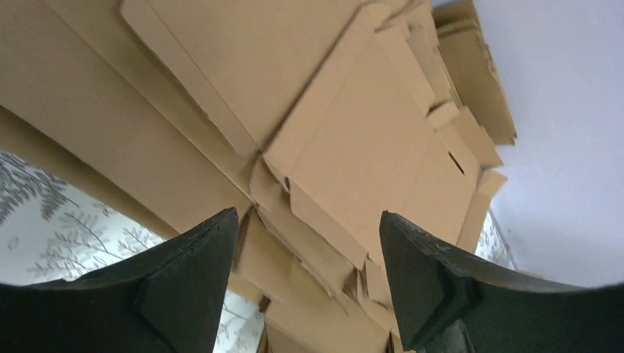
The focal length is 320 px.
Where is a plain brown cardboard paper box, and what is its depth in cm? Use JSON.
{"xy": [63, 90], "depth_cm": 15.9}
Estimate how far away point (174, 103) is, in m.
0.199
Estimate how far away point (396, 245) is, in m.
0.119
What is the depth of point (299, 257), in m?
0.264
